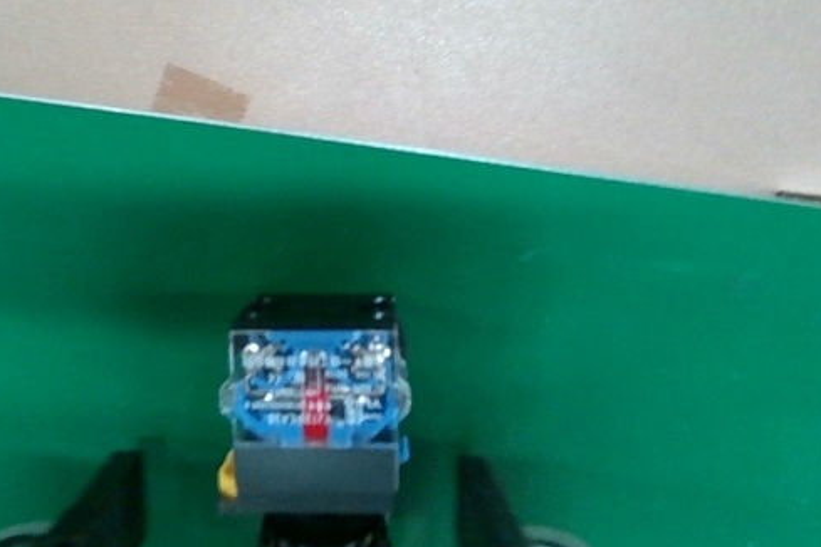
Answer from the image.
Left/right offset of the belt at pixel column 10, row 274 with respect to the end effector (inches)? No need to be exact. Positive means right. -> -3
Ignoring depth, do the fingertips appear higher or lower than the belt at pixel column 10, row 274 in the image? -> lower
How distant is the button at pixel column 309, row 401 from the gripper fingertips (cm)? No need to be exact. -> 5
